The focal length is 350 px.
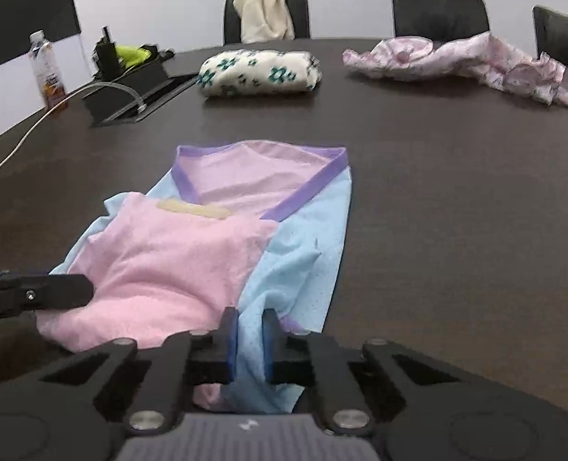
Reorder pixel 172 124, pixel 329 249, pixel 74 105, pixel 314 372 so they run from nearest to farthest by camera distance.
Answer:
pixel 314 372
pixel 329 249
pixel 172 124
pixel 74 105

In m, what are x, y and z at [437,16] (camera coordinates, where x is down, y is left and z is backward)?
(-0.981, -0.735, -1.290)

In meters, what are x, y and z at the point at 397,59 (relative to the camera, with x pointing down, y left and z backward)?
(-0.266, -0.183, -0.481)

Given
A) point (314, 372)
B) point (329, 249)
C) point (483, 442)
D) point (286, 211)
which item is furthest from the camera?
point (286, 211)

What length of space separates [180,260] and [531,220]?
249 mm

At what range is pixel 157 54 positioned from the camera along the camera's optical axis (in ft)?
3.00

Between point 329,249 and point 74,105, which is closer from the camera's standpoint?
point 329,249

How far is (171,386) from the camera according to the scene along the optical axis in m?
0.07

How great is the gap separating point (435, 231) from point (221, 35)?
2.73 metres

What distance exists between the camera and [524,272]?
184mm

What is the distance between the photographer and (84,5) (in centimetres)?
196.3

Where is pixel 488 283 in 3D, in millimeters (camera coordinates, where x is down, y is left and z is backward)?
(31, -123, -182)

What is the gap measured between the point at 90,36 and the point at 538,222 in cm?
295.6

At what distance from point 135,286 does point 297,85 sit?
37.9 cm

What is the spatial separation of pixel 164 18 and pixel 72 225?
9.248 feet

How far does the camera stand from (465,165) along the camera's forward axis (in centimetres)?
29.0

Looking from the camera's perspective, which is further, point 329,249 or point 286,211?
point 286,211

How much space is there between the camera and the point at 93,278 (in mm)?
171

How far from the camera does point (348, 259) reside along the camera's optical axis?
0.683 ft

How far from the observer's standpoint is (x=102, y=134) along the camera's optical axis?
455mm

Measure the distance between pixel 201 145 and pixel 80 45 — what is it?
2.59 meters

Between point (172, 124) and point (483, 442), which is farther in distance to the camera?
point (172, 124)

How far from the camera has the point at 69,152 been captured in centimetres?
42.3
